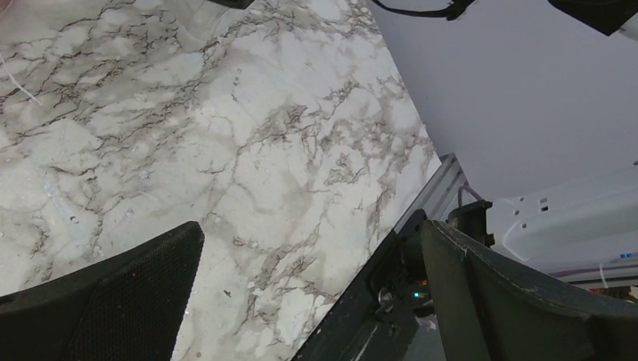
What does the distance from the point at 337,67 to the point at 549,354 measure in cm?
53.2

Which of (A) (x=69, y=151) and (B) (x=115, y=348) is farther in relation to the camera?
(A) (x=69, y=151)

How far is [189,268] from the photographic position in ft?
0.447

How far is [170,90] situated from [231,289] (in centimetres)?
18.7

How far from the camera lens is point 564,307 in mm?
67

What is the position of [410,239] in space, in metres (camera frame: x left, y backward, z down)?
(-0.130, -0.547, 0.084)

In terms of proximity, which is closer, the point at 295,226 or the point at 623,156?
the point at 295,226

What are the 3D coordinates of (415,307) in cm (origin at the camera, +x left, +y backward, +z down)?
(-13.3, -52.7, 17.4)

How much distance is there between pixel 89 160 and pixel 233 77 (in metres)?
0.174

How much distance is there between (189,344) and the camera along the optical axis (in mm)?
304

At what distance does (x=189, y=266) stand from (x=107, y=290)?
0.052 m

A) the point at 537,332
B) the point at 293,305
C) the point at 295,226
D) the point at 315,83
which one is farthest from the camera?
the point at 315,83

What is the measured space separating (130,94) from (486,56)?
1.893ft

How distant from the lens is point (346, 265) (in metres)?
0.461

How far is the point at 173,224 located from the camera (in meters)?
0.321

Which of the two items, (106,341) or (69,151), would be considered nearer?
(106,341)

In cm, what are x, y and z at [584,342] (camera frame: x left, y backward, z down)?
(-4.2, -5.9, 2.5)

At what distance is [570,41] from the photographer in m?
0.588

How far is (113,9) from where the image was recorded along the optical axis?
13.06 inches

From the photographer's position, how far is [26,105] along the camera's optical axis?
0.267 m

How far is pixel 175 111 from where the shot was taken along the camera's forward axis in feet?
1.150

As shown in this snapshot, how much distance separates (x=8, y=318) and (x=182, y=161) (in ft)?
0.961

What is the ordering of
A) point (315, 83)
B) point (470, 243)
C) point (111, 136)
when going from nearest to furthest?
point (470, 243) < point (111, 136) < point (315, 83)
